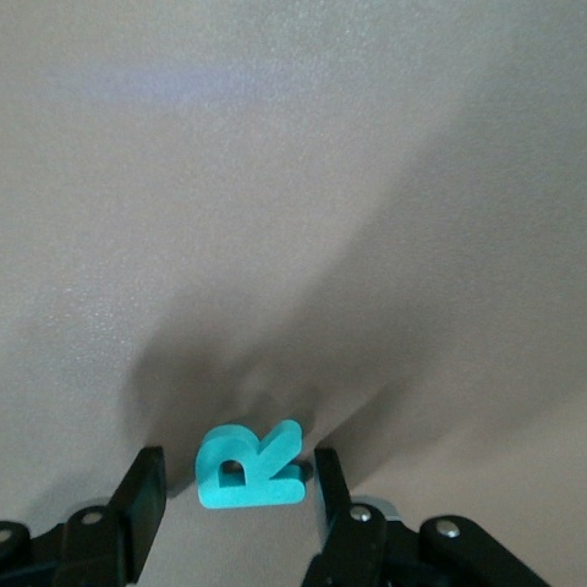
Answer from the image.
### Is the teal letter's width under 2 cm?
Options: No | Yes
No

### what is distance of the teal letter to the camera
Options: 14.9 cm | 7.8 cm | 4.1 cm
14.9 cm

